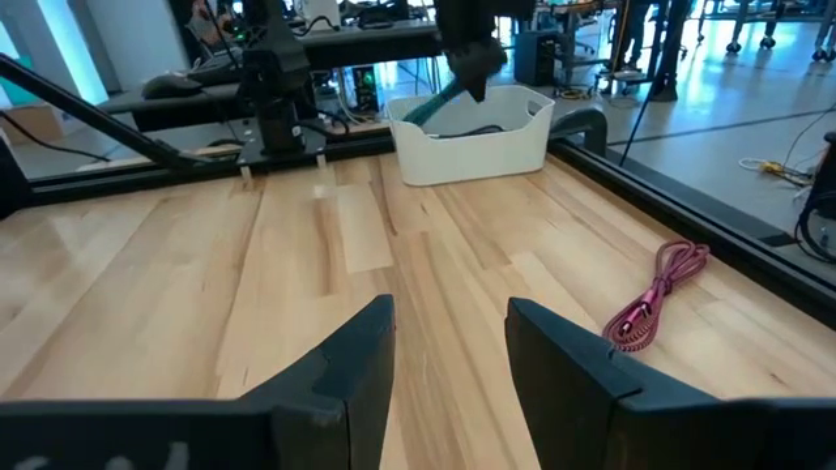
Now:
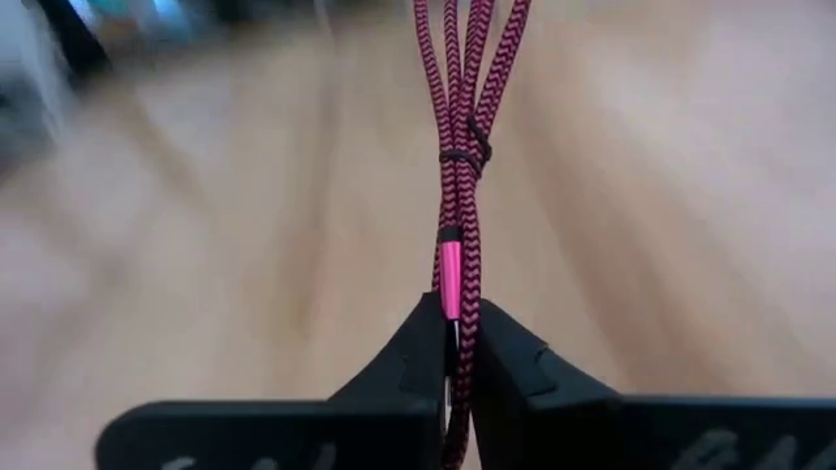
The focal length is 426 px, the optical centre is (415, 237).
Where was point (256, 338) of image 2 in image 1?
out of view
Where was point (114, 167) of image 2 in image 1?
[25, 318]
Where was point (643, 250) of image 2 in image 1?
[454, 420]
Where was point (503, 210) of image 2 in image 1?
hidden
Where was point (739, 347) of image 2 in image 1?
out of view
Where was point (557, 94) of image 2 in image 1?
[419, 284]
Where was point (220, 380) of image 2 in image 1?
out of view
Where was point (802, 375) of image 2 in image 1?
out of view
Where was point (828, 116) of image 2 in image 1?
[582, 321]
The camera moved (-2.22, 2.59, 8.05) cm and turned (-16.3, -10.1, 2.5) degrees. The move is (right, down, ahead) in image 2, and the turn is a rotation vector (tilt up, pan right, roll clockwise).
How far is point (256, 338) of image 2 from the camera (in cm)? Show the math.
In image 1: out of view, so can't triangulate
Estimated depth ≈ 17.9 cm
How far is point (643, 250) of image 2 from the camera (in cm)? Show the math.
In image 1: (454, 420)
Lens distortion: small
With the camera's turn undone = (454, 420) rotated by (16.3, 10.1, -2.5) degrees = (531, 289)
Shift in x = 531 − 643 = -112 px
Pixels from centre = 531 − 415 = 116 px
Depth = (focal length × move right − pixels from centre × move ahead) / shift = (426 × (-2.22) − 116 × 8.05) / (-112) = (-945.72 − 933.8) / (-112) = -1879.52 / (-112) = 16.8 cm
